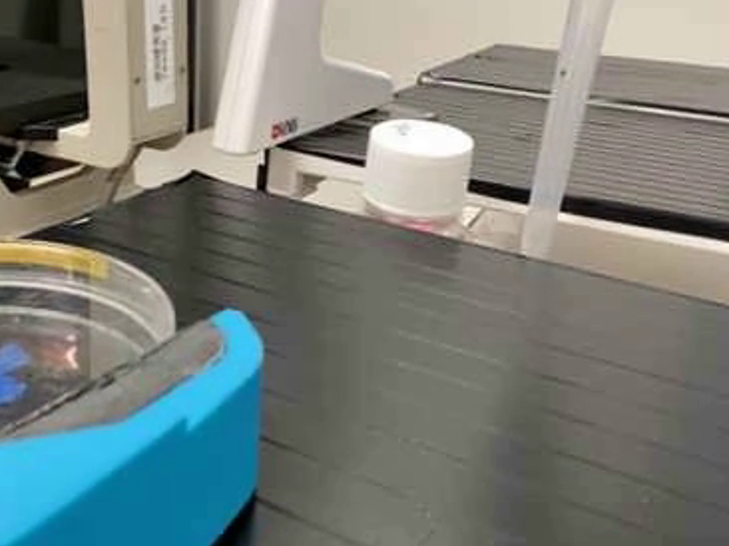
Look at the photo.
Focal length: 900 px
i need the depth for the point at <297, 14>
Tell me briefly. 419 millimeters, roughly.
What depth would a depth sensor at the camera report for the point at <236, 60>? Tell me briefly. Maybe 401 millimeters.
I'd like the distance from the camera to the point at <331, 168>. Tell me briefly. Approximately 436 millimeters.
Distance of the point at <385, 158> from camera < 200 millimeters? no
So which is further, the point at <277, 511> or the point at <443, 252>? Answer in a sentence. The point at <443, 252> lies farther out.
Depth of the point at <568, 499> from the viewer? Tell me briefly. Estimated at 174 millimeters.
